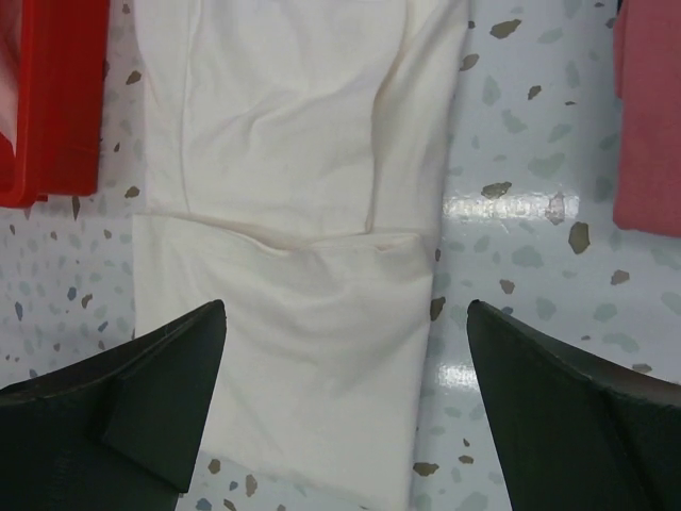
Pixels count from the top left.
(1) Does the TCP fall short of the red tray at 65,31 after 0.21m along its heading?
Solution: yep
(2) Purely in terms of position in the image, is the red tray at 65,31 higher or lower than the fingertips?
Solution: higher
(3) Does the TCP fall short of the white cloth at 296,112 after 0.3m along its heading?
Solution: nope
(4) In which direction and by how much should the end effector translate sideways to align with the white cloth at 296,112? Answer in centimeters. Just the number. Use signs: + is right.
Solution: -4.1
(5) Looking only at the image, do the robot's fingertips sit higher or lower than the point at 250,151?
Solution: lower
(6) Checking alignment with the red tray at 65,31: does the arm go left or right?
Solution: left
